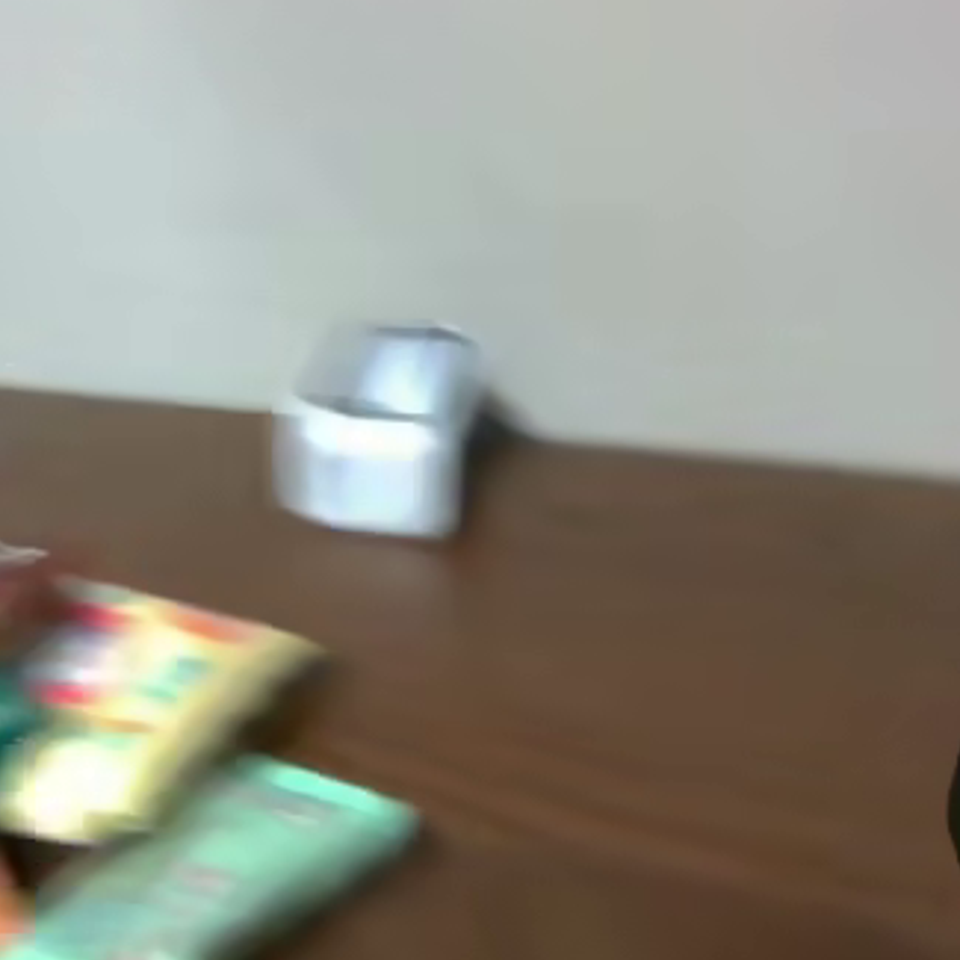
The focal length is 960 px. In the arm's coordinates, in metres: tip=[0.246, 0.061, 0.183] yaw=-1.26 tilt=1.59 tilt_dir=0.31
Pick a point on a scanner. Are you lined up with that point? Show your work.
Scanner: pixel (379, 429)
Where the gripper would land if it went straight down: below the image
Error right in the image ~ -0.048 m
Error up in the image ~ 0.387 m
Image right, in the arm's axes = (cos(yaw), sin(yaw)) = (cos(-1.26), sin(-1.26)) = (0.306, -0.952)
Image up, in the arm's axes = (-sin(yaw), cos(yaw)) = (0.952, 0.306)
Move = error right * image right + error up * image up = -0.048 * (0.306, -0.952) + 0.387 * (0.952, 0.306) = (0.354, 0.164) m
Target = tip + move = (0.246, 0.061) + (0.354, 0.164) = (0.600, 0.225) m
Distance to move = sqrt(0.354**2 + 0.164**2) = 0.390 m
Lined up (within 0.02 m)? 0.390 >= 0.02, so no
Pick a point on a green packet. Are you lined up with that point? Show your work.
Green packet: pixel (211, 872)
Where the gripper would land if it went straight down: below the image
Error right in the image ~ -0.078 m
Error up in the image ~ 0.129 m
Image right, in the arm's axes = (cos(yaw), sin(yaw)) = (cos(-1.26), sin(-1.26)) = (0.306, -0.952)
Image up, in the arm's axes = (-sin(yaw), cos(yaw)) = (0.952, 0.306)
Move = error right * image right + error up * image up = -0.078 * (0.306, -0.952) + 0.129 * (0.952, 0.306) = (0.099, 0.114) m
Target = tip + move = (0.246, 0.061) + (0.099, 0.114) = (0.345, 0.175) m
Distance to move = sqrt(0.099**2 + 0.114**2) = 0.151 m
Lined up (within 0.02 m)? 0.151 >= 0.02, so no
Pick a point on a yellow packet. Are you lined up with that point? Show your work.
Yellow packet: pixel (122, 716)
Where the gripper would land if it went straight down: below the image
Error right in the image ~ -0.126 m
Error up in the image ~ 0.197 m
Image right, in the arm's axes = (cos(yaw), sin(yaw)) = (cos(-1.26), sin(-1.26)) = (0.306, -0.952)
Image up, in the arm's axes = (-sin(yaw), cos(yaw)) = (0.952, 0.306)
Move = error right * image right + error up * image up = -0.126 * (0.306, -0.952) + 0.197 * (0.952, 0.306) = (0.149, 0.180) m
Target = tip + move = (0.246, 0.061) + (0.149, 0.180) = (0.395, 0.241) m
Distance to move = sqrt(0.149**2 + 0.180**2) = 0.234 m
Lined up (within 0.02 m)? 0.234 >= 0.02, so no
